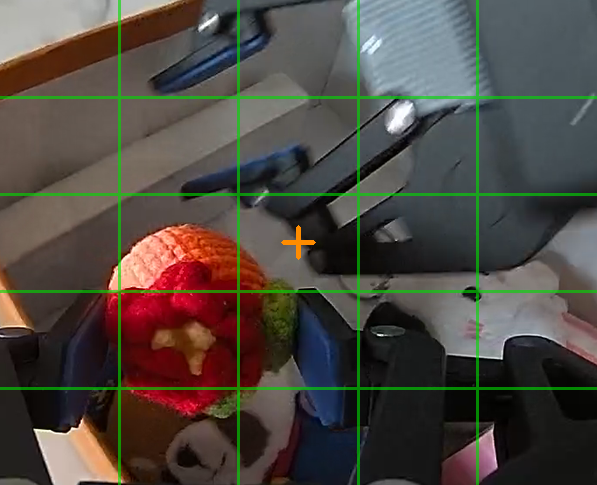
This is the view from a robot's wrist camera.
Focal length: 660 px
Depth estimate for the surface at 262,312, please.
13.1 cm.
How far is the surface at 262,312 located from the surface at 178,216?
14.7 cm.
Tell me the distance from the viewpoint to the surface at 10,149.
21.6 cm.
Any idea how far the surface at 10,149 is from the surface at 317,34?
15.4 cm.
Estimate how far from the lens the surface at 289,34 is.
28.0 cm.
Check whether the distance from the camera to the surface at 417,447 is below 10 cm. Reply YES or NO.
YES.
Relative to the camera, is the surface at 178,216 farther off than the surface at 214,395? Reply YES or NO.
YES.
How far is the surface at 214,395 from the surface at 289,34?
19.8 cm.
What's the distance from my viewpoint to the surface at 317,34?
29.7 cm.
